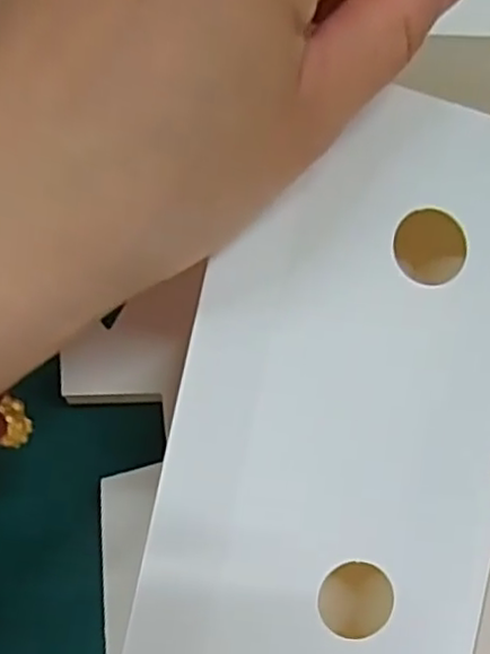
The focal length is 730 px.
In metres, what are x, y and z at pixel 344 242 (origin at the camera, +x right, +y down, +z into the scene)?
(0.026, -0.021, 0.194)

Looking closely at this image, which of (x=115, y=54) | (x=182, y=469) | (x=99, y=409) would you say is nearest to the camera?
(x=115, y=54)

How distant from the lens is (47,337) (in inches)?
6.41

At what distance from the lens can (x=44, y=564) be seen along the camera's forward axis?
0.23 m

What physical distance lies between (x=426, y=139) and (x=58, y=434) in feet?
0.45

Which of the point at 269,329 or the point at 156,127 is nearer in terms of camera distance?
the point at 156,127

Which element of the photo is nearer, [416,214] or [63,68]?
[63,68]

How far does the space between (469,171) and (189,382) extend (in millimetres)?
93

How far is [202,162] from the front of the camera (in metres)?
0.16

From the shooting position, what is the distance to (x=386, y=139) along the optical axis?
0.647ft

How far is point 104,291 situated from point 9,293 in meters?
0.02

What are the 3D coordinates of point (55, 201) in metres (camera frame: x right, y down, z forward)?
(-0.035, -0.022, 0.150)

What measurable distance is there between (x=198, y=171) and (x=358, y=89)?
0.150ft

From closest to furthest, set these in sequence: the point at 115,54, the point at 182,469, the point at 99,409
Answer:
1. the point at 115,54
2. the point at 182,469
3. the point at 99,409

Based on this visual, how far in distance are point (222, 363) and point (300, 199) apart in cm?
4.6

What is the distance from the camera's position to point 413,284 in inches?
7.66

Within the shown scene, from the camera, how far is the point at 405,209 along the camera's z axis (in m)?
0.20

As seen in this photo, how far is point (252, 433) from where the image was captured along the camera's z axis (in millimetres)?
184

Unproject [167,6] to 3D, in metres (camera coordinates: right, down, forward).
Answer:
(-0.013, -0.056, 0.147)

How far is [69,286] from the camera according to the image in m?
0.16

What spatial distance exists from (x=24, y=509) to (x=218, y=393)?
8.7 cm

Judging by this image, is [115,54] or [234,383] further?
[234,383]

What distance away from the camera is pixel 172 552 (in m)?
0.17
